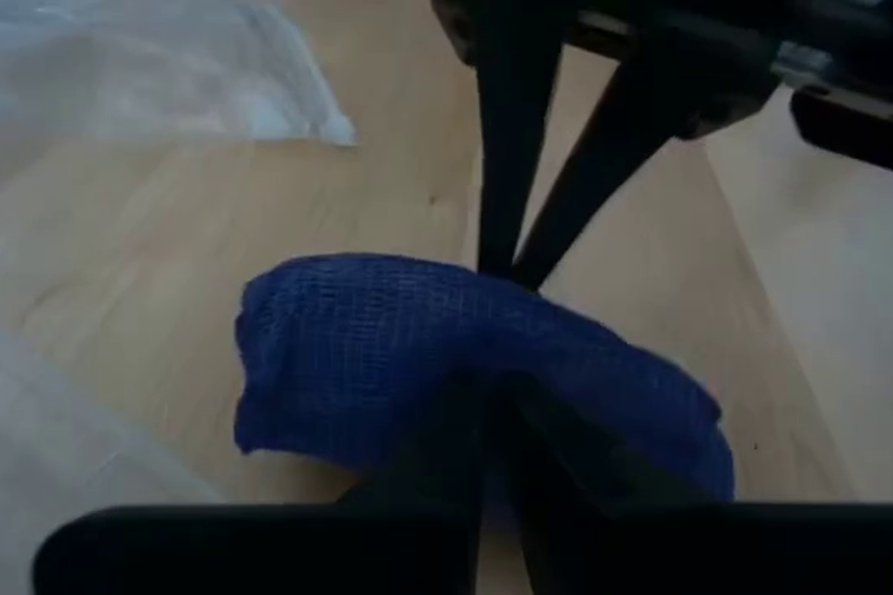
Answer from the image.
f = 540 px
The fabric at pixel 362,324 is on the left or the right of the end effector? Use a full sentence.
With respect to the fingers, the fabric at pixel 362,324 is located on the left.
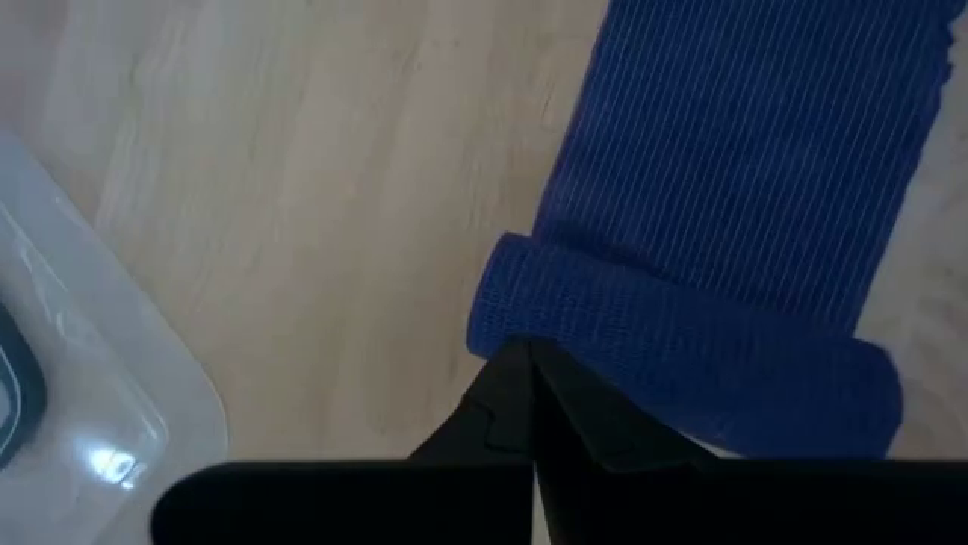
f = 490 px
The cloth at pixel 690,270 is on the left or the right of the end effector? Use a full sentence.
With respect to the fingers, the cloth at pixel 690,270 is located on the right.
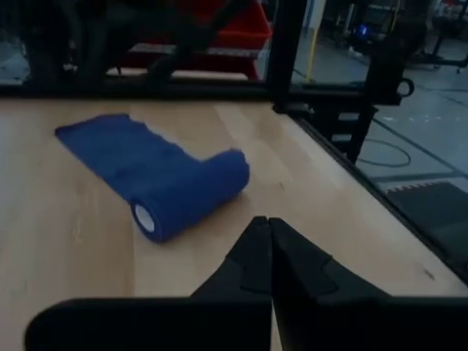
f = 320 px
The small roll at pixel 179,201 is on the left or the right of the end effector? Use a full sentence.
With respect to the fingers, the small roll at pixel 179,201 is located on the left.
